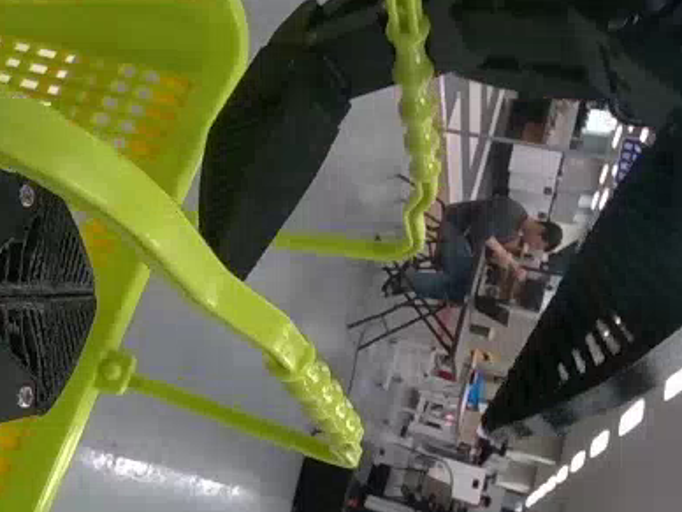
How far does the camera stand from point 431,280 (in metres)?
4.803

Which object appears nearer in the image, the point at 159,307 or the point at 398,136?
the point at 159,307

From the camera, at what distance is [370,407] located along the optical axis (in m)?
5.799

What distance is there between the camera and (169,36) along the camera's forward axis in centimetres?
40.9

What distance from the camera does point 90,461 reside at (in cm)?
202.2

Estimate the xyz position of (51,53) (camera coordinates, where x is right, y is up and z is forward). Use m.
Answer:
(-0.178, 0.125, 0.428)

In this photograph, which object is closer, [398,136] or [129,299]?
[129,299]

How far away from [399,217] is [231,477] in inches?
111.16

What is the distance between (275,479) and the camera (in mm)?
3789

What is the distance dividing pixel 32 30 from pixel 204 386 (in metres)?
2.374

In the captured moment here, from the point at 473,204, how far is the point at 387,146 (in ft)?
2.463

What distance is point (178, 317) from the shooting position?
7.766ft

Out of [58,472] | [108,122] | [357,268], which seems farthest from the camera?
[357,268]

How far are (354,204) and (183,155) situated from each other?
3.780m

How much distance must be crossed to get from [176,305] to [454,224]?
9.416 ft

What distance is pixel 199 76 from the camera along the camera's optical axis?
41.0 centimetres

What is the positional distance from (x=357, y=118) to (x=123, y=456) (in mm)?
2341

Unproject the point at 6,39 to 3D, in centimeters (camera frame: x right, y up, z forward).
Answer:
(-20.8, 13.5, 43.1)

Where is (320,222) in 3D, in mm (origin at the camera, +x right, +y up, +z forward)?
(-106, 171, 3632)

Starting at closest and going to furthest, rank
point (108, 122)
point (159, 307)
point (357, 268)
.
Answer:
point (108, 122)
point (159, 307)
point (357, 268)

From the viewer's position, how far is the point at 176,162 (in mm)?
385

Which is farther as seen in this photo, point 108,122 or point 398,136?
point 398,136

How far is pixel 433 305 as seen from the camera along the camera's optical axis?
5.325 metres
